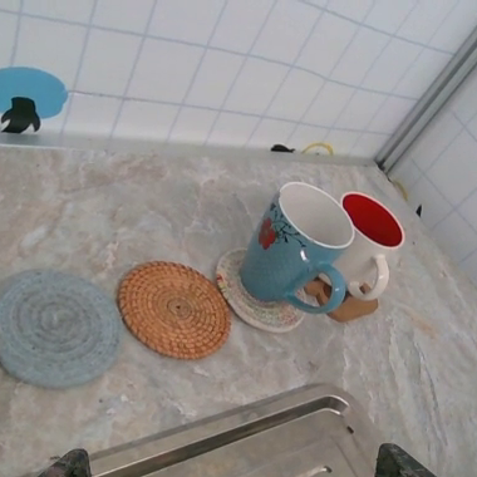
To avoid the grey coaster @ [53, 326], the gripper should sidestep right.
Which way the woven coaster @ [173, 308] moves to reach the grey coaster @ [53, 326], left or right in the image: left.
